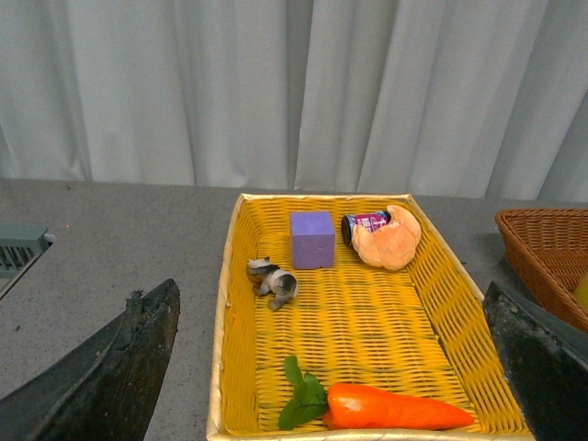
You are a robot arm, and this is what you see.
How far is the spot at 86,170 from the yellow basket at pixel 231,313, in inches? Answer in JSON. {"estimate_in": 21}
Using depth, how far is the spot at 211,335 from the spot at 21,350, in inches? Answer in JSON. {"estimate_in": 8}
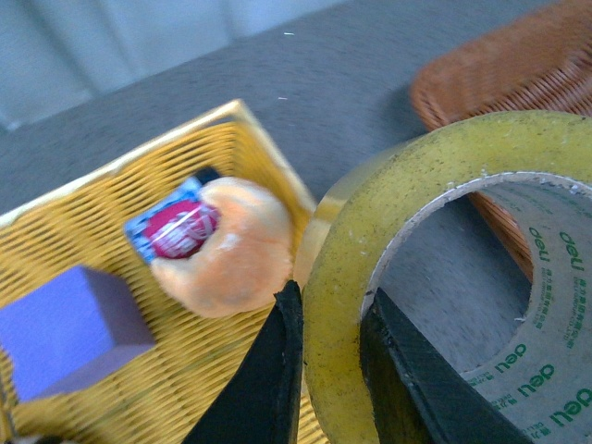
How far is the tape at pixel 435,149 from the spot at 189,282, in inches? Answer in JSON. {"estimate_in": 7}
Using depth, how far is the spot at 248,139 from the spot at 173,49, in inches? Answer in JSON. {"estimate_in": 6}
